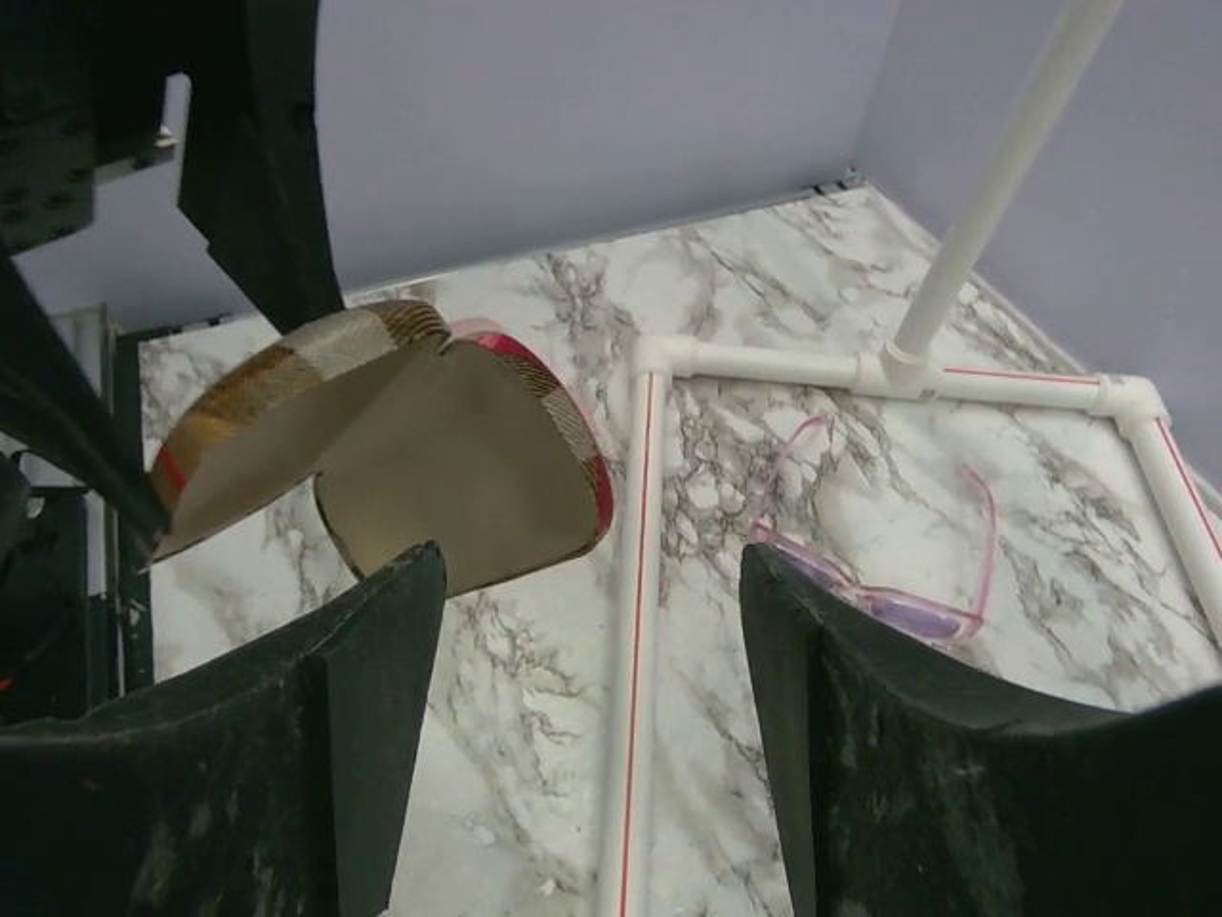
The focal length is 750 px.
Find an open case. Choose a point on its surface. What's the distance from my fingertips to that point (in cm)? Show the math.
Where the fingertips would meet: pixel (587, 562), depth ~ 14.9 cm
Open case: pixel (440, 449), depth ~ 19.0 cm
Forward = object depth - fingertip depth = 19.0 - 14.9 = 4.1 cm
Right of the fingertips ~ -3.9 cm
Down from the fingertips ~ -2.3 cm
Distance = sqrt(forward**2 + right**2 + down**2) = sqrt(4.1**2 + (-3.9)**2 + (-2.3)**2) = 6.1 cm
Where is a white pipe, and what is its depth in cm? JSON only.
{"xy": [634, 631], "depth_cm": 43.1}
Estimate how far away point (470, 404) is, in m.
0.18
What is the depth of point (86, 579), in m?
0.47
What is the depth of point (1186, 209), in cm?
53.0
